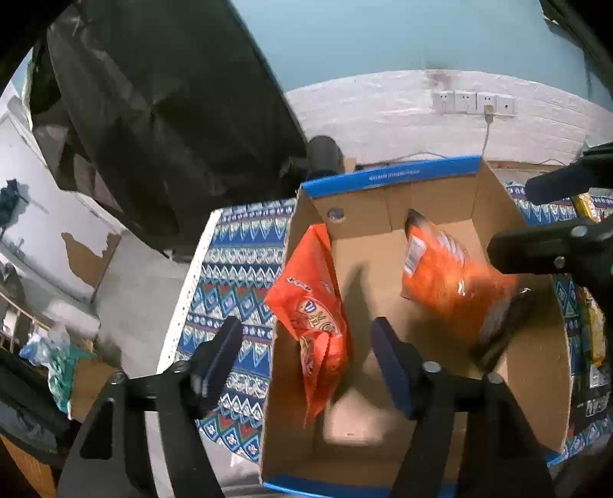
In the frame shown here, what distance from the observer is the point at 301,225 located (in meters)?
0.251

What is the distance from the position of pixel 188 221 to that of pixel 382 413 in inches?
22.85

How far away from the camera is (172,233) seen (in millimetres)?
586

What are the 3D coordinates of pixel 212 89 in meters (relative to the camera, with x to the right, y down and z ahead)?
(-0.205, -0.373, 0.391)

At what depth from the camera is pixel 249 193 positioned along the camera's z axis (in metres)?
0.575

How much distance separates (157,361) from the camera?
858 millimetres

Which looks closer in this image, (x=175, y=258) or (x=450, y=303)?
(x=450, y=303)

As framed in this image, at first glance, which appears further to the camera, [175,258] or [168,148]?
[175,258]

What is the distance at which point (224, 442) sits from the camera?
227mm

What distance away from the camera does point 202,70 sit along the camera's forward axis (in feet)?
1.155

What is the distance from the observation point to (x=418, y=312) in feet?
0.799

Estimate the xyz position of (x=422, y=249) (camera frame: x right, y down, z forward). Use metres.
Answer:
(0.097, -0.007, 0.178)

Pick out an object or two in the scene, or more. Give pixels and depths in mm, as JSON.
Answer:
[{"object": "cardboard box", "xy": [370, 255], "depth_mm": 309}]

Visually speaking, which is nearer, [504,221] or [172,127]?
[504,221]

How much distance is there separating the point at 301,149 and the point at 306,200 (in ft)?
1.998

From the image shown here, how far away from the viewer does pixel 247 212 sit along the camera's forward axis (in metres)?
0.423

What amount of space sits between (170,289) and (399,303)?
1137 millimetres

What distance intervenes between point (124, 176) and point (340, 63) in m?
0.685
